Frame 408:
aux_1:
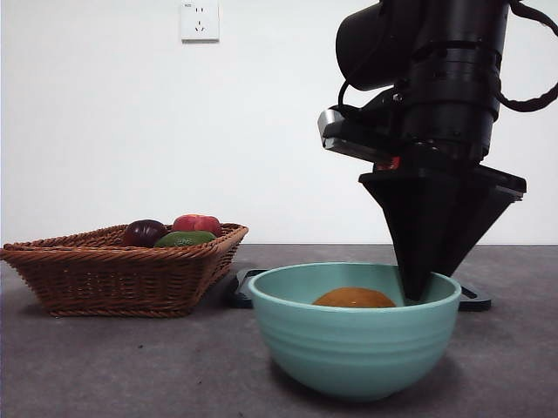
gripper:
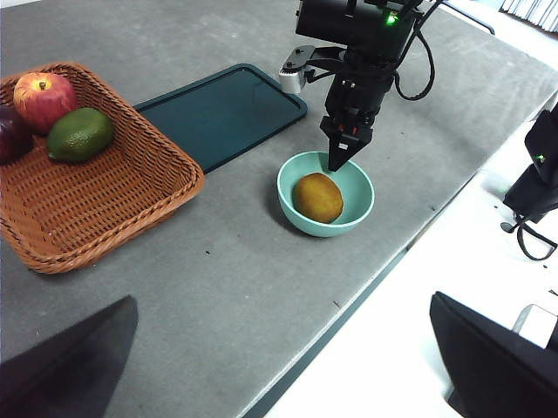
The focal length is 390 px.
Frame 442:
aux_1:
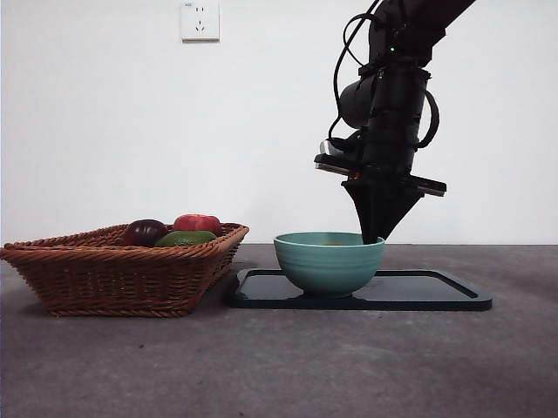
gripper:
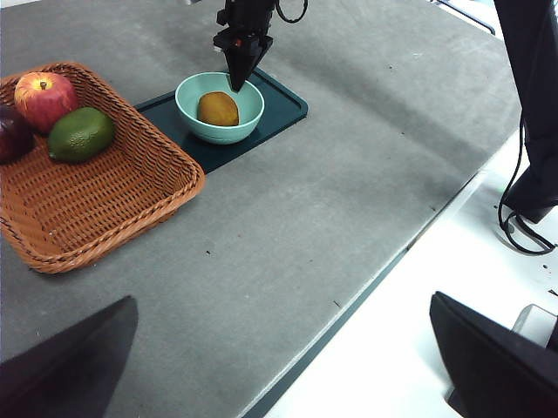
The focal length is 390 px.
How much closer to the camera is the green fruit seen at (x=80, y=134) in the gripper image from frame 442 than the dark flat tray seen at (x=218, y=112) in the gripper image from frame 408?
0.150 m
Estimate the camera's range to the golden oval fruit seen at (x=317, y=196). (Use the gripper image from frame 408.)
~0.483 m
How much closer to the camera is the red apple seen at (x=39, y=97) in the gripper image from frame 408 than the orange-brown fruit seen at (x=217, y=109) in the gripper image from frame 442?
0.082 m
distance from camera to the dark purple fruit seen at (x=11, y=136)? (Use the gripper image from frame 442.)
~0.453 m
